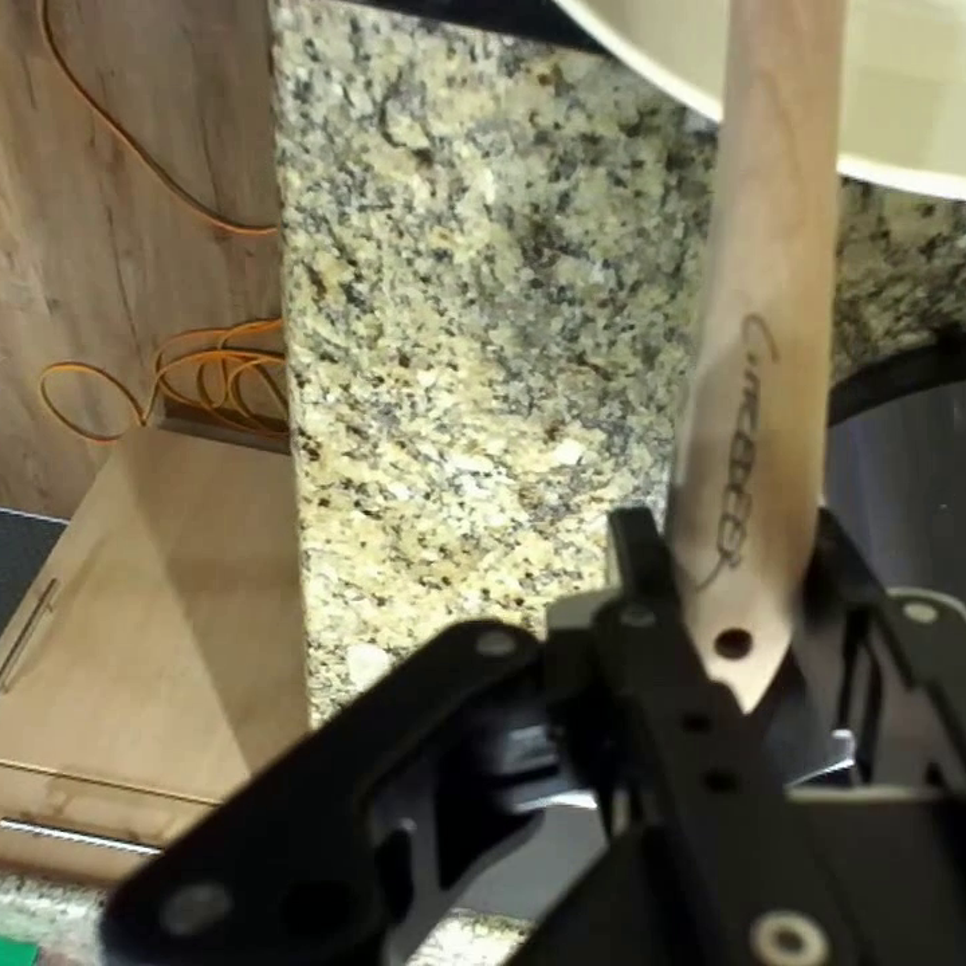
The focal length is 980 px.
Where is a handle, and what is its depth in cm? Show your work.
Location: (752, 434)
Edge pixels: (698, 343), (831, 360)
Span in pixels = √((831 - 698)² + (360 - 343)²) = 134 px
Real span ≈ 2.0 cm
Depth = focal length · real span / span in pixels = 980 · 2.0 / 134 = 14.6 cm
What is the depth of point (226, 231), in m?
1.476
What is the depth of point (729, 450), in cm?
14.8
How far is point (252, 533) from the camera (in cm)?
158.4
